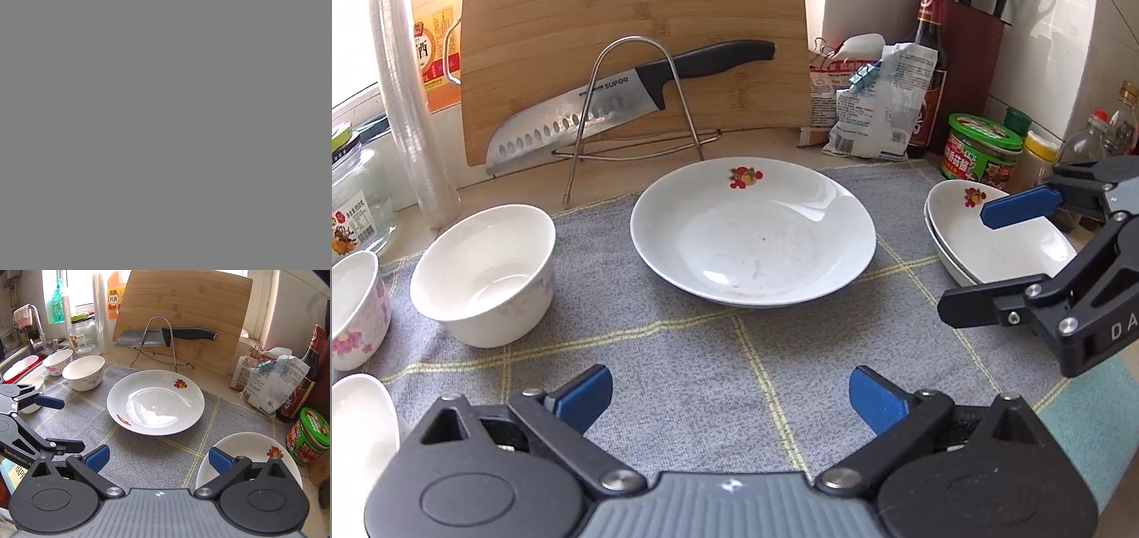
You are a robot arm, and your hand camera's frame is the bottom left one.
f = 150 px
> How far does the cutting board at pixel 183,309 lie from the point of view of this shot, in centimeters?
I'd estimate 30cm.
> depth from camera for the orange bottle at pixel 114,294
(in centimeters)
About 40cm.
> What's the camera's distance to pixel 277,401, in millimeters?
About 256mm from the camera.
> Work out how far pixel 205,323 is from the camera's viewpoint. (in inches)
I'd estimate 11in.
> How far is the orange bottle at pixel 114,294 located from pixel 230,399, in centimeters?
Looks like 50cm.
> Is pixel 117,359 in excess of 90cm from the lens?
No.
